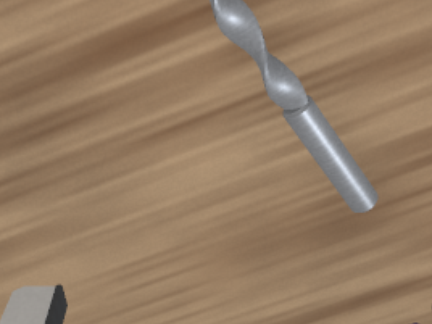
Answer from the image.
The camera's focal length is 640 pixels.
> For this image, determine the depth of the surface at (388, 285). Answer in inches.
8.2in
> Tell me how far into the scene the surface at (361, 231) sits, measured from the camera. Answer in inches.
7.7in
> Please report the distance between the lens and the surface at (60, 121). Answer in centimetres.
17.1cm
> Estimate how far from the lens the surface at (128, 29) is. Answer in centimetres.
15.7cm
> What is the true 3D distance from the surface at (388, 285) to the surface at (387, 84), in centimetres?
7.4cm
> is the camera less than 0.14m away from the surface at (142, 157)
No
